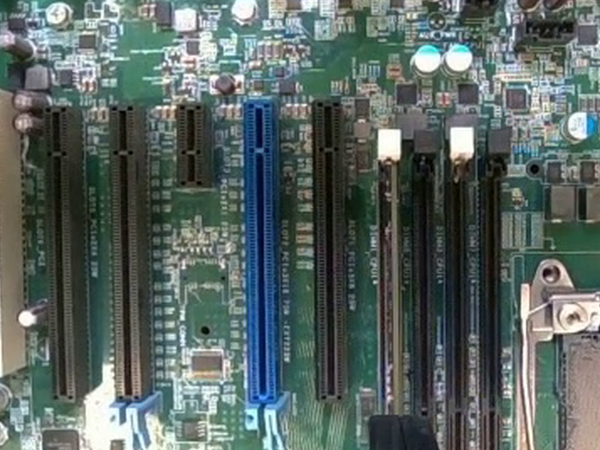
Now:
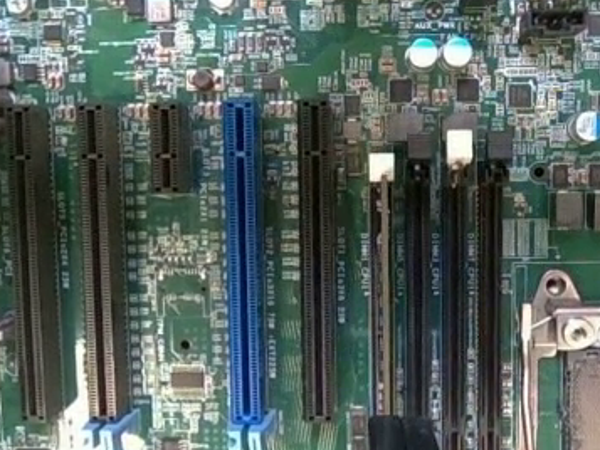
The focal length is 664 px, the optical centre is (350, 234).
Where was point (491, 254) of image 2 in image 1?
[491, 244]
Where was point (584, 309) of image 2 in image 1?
[577, 295]
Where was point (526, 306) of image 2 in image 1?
[524, 293]
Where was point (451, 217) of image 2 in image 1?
[454, 210]
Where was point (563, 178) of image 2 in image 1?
[557, 174]
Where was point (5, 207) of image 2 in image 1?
[41, 201]
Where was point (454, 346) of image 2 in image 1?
[457, 331]
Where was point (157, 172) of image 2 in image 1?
[182, 167]
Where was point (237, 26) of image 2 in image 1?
[257, 35]
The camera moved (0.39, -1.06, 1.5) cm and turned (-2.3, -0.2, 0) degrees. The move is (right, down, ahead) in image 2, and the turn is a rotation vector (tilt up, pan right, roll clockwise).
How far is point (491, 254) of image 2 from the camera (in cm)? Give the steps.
Same point in image 1: (491, 244)
Lens distortion: small
Without the rotation = (491, 244) rotated by (2.3, 0.2, 0) degrees = (493, 217)
Parallax in y = 217 - 254 = -37 px
Pixels from centre = 217 - 234 = -17 px
Depth = (focal length · move down - pixels from centre · move ahead) / parallax = (664 · (-1.06) - (-17) · 1.5) / (-37) = (-703.84 - (-25.5)) / (-37) = -678.34 / (-37) = 18.3 cm
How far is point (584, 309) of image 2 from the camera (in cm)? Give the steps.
Same point in image 1: (577, 295)
Lens distortion: small
Without the rotation = (577, 295) rotated by (2.3, 0.2, 0) degrees = (579, 268)
Parallax in y = 268 - 309 = -41 px
Pixels from centre = 268 - 234 = 34 px
Depth = (focal length · move down - pixels from centre · move ahead) / parallax = (664 · (-1.06) - 34 · 1.5) / (-41) = (-703.84 - 51) / (-41) = -754.84 / (-41) = 18.4 cm
